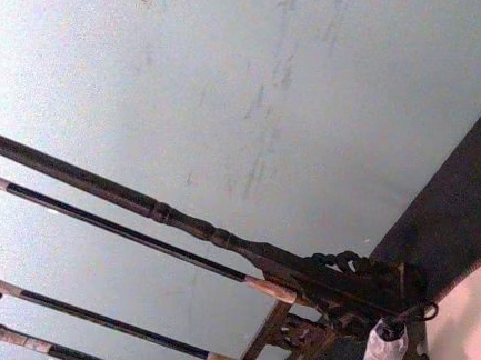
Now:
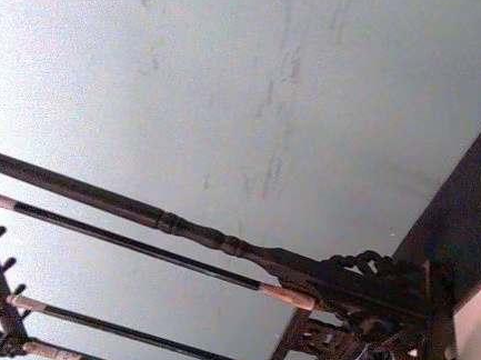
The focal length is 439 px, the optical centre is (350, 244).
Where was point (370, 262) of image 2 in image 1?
[349, 262]
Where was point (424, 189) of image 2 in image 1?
[400, 198]
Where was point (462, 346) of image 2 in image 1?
[432, 342]
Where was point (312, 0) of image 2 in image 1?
[308, 13]
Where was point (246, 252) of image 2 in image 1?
[234, 245]
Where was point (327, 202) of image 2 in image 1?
[306, 206]
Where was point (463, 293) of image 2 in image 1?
[435, 294]
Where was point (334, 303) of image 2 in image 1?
[315, 298]
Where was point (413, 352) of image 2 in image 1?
hidden
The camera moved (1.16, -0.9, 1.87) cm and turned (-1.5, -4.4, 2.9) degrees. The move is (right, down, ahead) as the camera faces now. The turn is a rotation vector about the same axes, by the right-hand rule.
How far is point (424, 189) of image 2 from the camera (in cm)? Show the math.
In image 1: (400, 198)
Lens distortion: small
Corrected for the turn = (400, 198) rotated by (1.5, 4.4, -2.9) degrees = (432, 182)
Disparity in x = 432 - 424 = 8 px, too small to triangulate
Depth: about 43.8 cm
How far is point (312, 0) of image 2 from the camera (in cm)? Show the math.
In image 1: (308, 13)
Lens distortion: small
Corrected for the turn = (308, 13) rotated by (1.5, 4.4, -2.9) degrees = (329, 1)
Disparity in x = 329 - 312 = 17 px
Pixels from centre = 329 - 350 = -21 px
Depth = (focal length * move right - pixels from centre * move ahead) / disparity = (439 * 1.16 - (-21) * 1.87) / 17 = (509.24 - (-39.27)) / 17 = 548.51 / 17 = 32.3 cm
